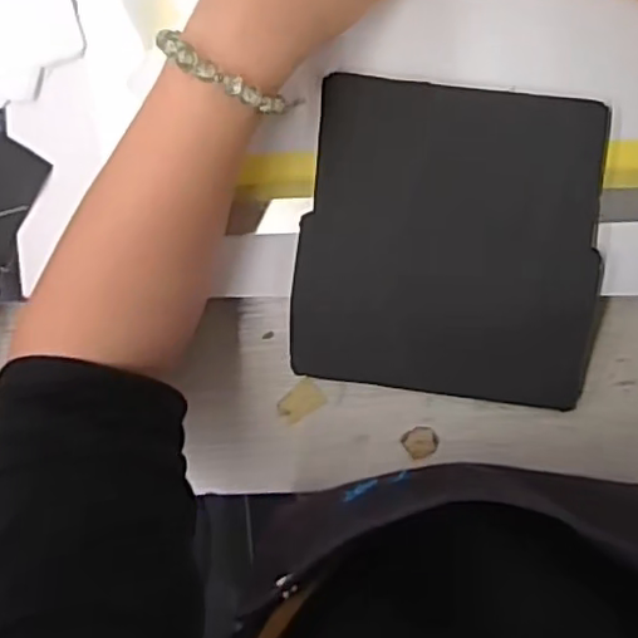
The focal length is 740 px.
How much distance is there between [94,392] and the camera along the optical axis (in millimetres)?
367

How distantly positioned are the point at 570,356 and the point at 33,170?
0.300m

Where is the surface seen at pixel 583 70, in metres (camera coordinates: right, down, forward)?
(0.131, -0.122, 0.337)

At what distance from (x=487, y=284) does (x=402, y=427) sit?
0.313ft

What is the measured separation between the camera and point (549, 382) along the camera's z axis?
0.386 m

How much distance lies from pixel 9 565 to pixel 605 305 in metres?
0.293

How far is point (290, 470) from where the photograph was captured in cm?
44.0

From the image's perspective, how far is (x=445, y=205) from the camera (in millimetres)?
383

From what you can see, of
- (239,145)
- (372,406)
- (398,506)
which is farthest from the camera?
(372,406)

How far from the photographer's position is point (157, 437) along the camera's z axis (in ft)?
1.259

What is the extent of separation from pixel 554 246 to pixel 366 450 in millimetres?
156

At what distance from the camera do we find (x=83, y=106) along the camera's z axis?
0.398 meters

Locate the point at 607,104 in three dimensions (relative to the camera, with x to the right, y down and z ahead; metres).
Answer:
(0.144, -0.106, 0.340)

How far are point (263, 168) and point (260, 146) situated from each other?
0.038 ft

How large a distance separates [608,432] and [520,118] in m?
0.180

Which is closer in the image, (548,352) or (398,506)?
(398,506)

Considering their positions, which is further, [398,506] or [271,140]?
[271,140]

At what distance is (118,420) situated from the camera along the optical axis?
0.371 meters

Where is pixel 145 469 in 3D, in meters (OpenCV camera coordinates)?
(-0.077, 0.067, 0.372)

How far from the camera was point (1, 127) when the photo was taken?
40.8 cm

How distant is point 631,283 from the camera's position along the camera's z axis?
36.3cm

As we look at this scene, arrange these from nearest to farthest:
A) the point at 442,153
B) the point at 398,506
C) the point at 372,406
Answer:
the point at 398,506 → the point at 442,153 → the point at 372,406

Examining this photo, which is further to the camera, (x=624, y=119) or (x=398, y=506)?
(x=624, y=119)
